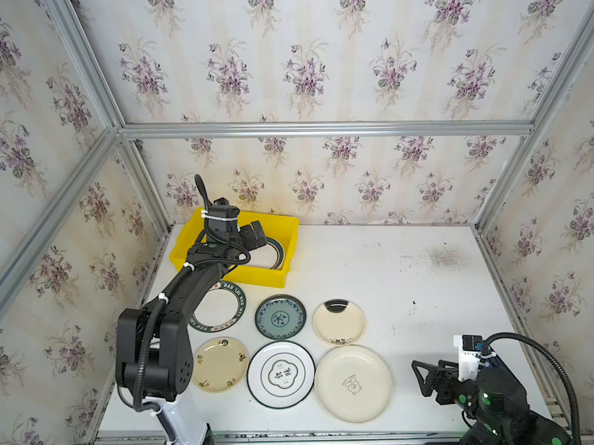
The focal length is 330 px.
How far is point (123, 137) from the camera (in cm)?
95.2
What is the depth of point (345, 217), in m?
1.270
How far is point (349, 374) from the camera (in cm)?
87.6
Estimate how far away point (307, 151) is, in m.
1.098
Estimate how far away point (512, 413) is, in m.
0.537
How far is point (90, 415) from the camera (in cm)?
83.7
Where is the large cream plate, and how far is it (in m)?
(354, 384), 0.859 m
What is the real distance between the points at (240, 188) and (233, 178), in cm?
4.1
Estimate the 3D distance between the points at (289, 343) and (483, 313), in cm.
59.8
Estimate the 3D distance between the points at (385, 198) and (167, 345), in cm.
94.2
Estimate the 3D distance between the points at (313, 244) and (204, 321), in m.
0.449
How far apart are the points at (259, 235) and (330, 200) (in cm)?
44.2
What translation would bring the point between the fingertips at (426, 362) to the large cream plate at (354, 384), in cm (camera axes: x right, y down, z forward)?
-15.2, 8.8, 10.2
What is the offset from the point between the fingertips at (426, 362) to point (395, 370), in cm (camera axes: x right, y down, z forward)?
-3.9, 6.2, 12.6
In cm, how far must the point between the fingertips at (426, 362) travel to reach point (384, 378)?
14.9
